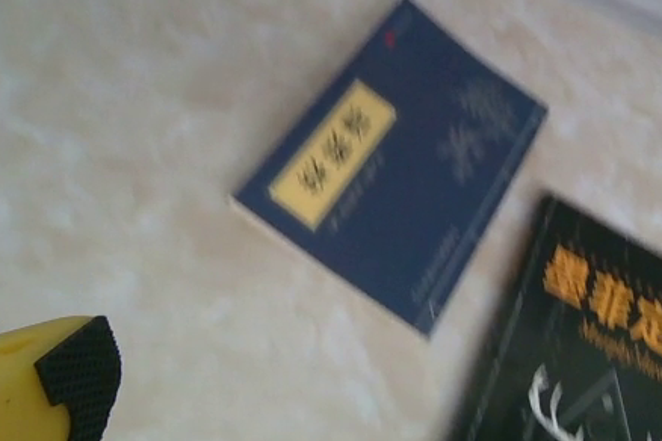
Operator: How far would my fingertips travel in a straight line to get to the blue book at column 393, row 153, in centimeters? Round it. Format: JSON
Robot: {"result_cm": 27}
